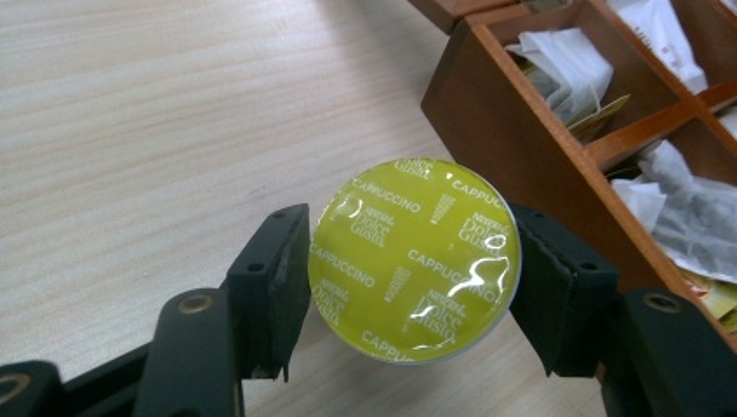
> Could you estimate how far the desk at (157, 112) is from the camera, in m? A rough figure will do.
0.15 m
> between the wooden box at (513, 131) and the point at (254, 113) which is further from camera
the point at (254, 113)
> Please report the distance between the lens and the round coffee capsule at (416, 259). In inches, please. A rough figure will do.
3 in
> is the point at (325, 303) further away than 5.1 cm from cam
yep
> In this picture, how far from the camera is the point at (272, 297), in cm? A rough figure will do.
7 cm
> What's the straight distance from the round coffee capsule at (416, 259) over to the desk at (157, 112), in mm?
129 mm
